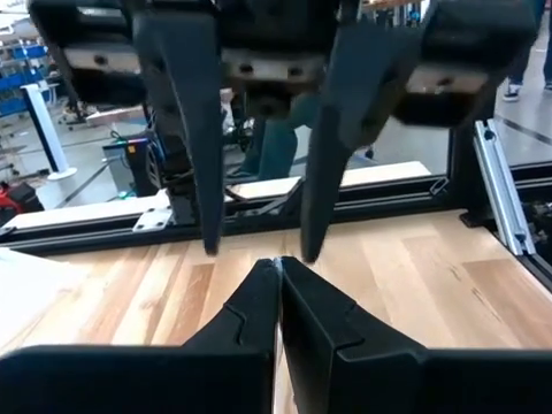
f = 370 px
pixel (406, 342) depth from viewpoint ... 2.4 in
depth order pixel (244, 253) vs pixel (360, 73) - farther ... pixel (244, 253)
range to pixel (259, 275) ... 3.6 in
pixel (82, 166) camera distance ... 138.6 in
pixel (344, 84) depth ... 5.1 in
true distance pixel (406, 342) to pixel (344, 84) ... 3.7 in
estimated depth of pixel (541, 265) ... 15.1 in
